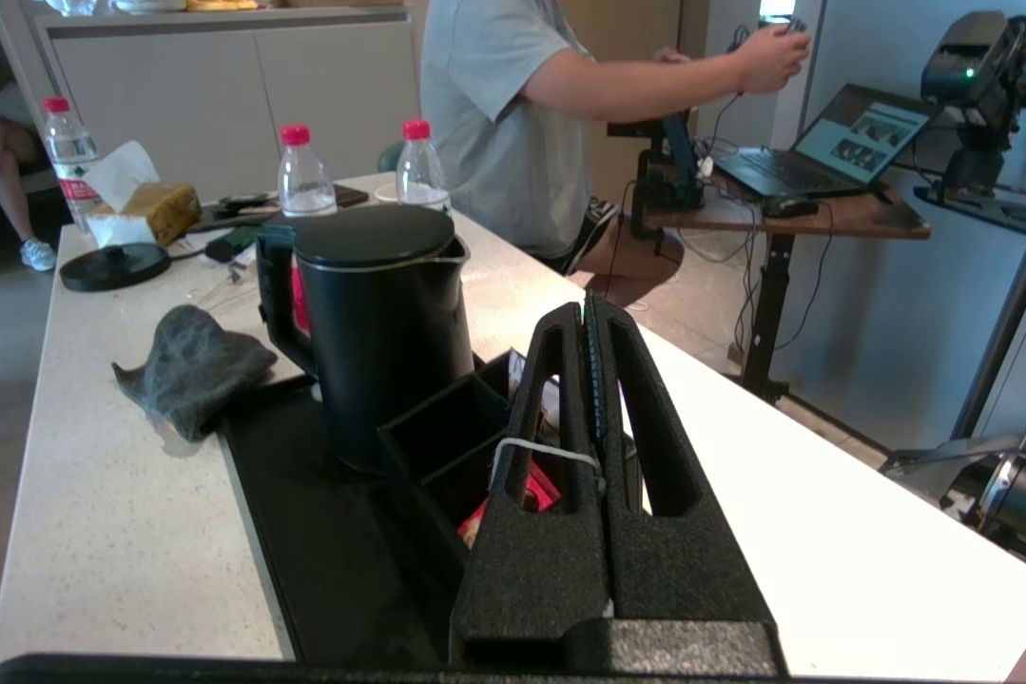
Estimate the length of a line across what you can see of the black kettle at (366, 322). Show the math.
Real span ≈ 21.2 cm
Opposite edges: (360, 207), (376, 473)
Span in pixels = √((376 - 360)² + (473 - 207)²) = 266 px
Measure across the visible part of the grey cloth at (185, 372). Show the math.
Real span ≈ 11.1 cm
Opposite edges: (146, 412), (227, 332)
Span in pixels = √((227 - 146)² + (412 - 332)²) = 114 px
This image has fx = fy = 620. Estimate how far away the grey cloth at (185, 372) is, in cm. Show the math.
Distance from the camera = focal length × real span / span in pixels = 620 × 11.1 / 114 = 60.4 cm
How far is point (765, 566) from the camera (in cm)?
40.9
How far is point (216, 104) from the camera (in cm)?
189.2
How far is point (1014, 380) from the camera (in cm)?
137.2
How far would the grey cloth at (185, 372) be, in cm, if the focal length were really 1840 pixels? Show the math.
Distance from the camera = focal length × real span / span in pixels = 1840 × 11.1 / 114 = 179.2 cm
